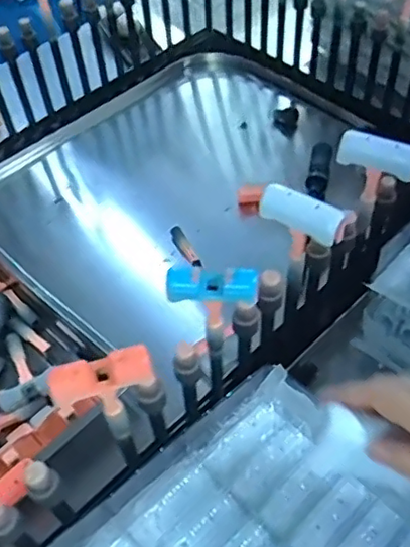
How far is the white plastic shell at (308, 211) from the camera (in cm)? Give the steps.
Edge pixels: (261, 196), (343, 232)
Real size ≈ 7.8 cm
Size in the image = √((343 - 261)² + (232 - 196)²) = 90 px
Focal length ≈ 590 px
Depth = focal length · real size / size in the image = 590 · 7.8 / 90 = 51.1 cm
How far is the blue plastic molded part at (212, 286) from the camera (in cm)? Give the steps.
Edge pixels: (165, 282), (258, 285)
Real size ≈ 7.4 cm
Size in the image = √((258 - 165)² + (285 - 282)²) = 93 px
Depth = focal length · real size / size in the image = 590 · 7.4 / 93 = 46.9 cm
